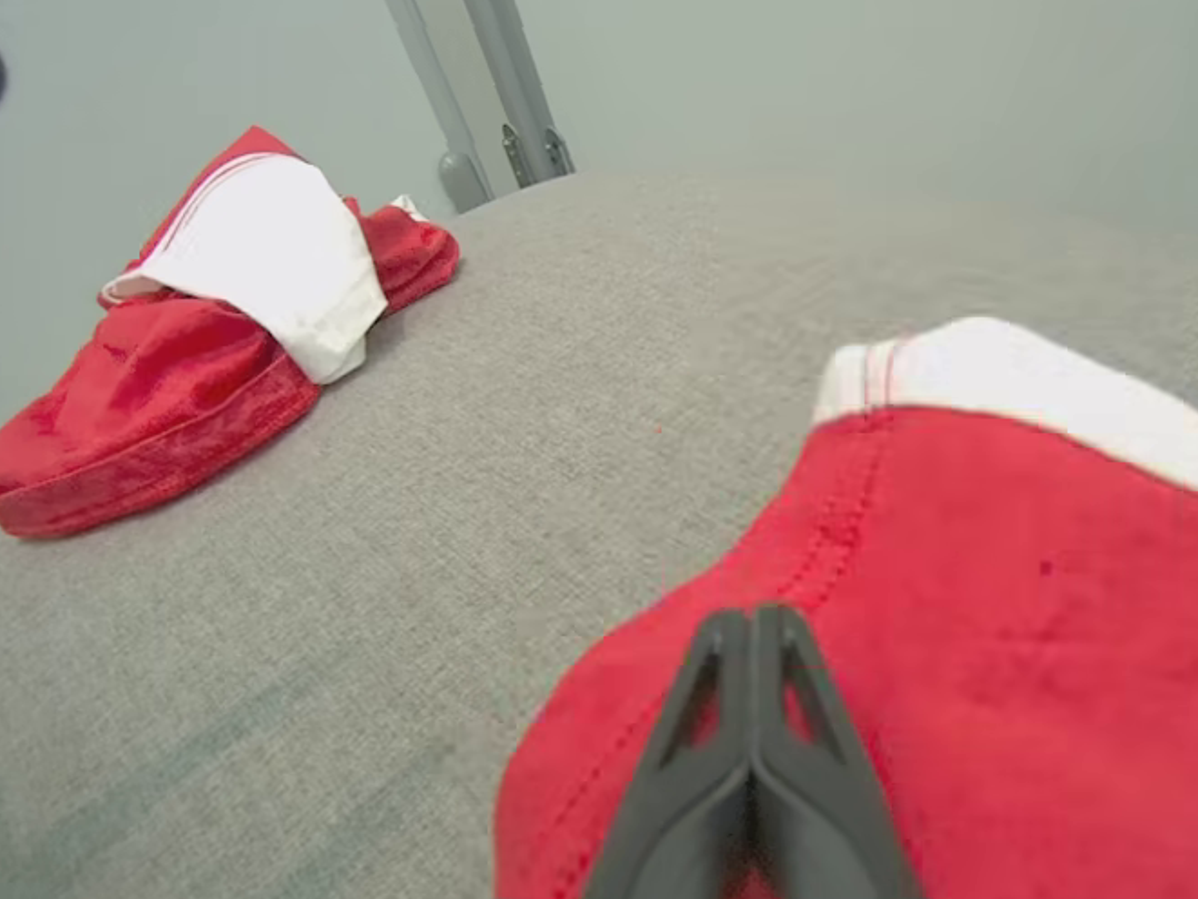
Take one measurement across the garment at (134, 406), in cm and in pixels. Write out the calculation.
Physical size ≈ 17.1 cm
Edge pixels: (6, 530), (352, 199)
Size in the image = √((352 - 6)² + (530 - 199)²) = 479 px
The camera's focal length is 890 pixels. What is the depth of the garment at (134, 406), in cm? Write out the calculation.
Depth = focal length × physical size / size in the image = 890 × 17.1 / 479 = 31.8 cm
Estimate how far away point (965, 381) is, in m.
0.128
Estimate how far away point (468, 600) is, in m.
0.219
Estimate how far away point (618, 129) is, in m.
0.943
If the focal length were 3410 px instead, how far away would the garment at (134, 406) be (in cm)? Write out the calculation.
Depth = focal length × physical size / size in the image = 3410 × 17.1 / 479 = 121.7 cm
